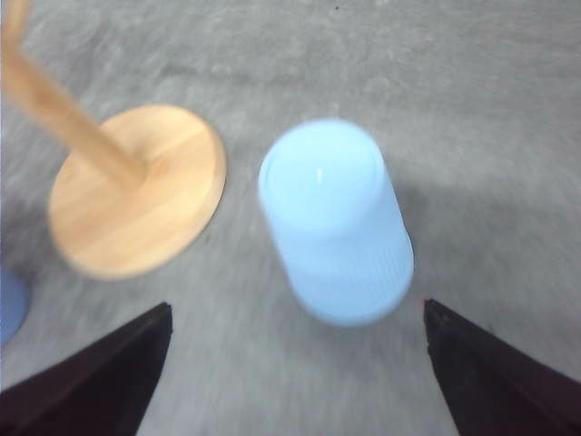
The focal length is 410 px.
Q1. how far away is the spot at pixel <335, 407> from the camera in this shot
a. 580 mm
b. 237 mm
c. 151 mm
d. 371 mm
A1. b. 237 mm

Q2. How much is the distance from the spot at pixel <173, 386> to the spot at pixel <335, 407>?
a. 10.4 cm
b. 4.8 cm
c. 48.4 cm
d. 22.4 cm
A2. a. 10.4 cm

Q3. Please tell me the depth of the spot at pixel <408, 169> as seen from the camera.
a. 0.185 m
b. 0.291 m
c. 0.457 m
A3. b. 0.291 m

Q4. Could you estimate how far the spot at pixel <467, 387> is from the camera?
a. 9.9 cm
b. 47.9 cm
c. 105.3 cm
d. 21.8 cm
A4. a. 9.9 cm

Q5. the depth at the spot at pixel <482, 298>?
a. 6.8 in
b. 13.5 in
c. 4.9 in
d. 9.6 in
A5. d. 9.6 in

